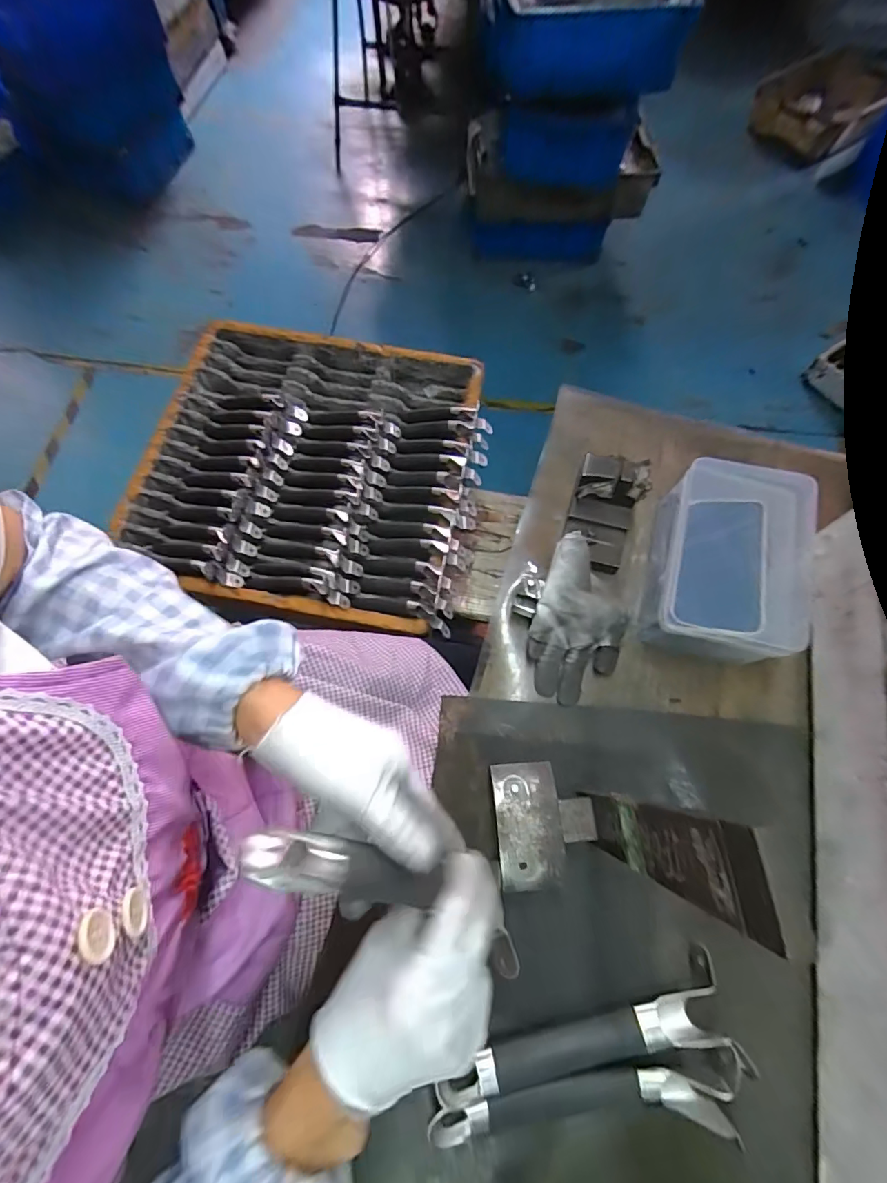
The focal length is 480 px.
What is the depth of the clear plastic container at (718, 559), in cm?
46.5
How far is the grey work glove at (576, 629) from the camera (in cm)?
45.1
